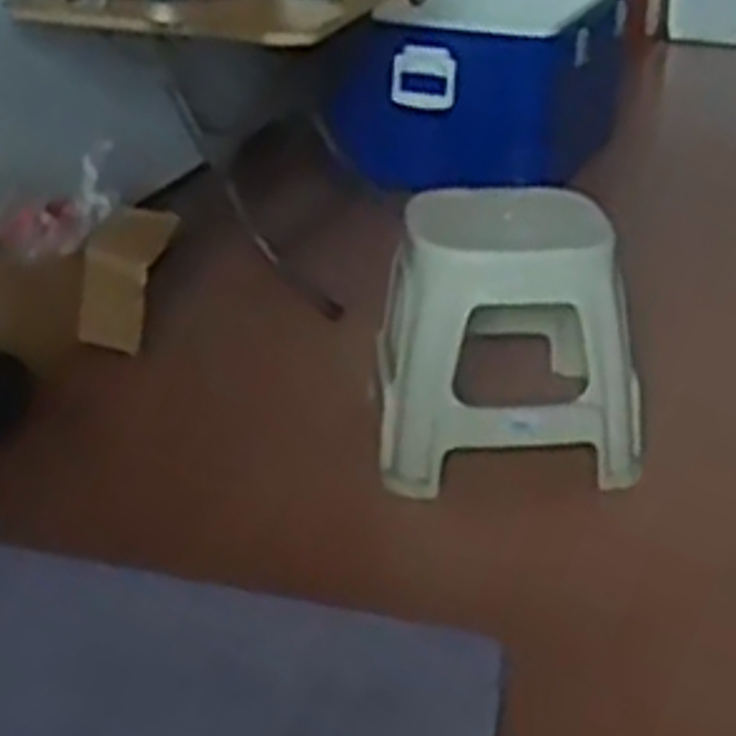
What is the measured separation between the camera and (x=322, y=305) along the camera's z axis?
2165mm

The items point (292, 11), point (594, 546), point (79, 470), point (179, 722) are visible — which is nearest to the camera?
point (179, 722)

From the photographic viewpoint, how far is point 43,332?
1.921 metres

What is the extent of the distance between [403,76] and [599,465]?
3.434 ft

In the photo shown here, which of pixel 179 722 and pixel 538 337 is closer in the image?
pixel 179 722

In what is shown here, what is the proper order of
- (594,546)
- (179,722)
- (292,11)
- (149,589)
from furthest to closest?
(292,11), (594,546), (149,589), (179,722)

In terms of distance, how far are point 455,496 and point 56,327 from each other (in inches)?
23.67

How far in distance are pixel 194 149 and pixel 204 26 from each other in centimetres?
27.4

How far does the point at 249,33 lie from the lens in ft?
6.367

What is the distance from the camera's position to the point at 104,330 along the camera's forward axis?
1931 mm

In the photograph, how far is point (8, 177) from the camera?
2.105 meters

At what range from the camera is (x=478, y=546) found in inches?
66.53

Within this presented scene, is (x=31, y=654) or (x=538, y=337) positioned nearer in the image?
(x=31, y=654)

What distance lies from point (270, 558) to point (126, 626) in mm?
1052

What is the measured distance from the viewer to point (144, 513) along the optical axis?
5.078 ft

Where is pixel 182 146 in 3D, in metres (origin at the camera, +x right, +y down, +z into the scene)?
(-0.272, -0.326, 2.141)

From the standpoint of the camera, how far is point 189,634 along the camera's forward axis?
56.0 cm

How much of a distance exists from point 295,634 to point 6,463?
962 mm

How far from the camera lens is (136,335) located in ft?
6.432

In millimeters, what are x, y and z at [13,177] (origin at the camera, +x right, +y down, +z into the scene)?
(-504, -274, 2105)

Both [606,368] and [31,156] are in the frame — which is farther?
[31,156]

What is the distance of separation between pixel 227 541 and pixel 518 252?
45.4 centimetres

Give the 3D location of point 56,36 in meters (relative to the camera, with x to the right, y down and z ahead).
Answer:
(-0.416, -0.446, 1.969)
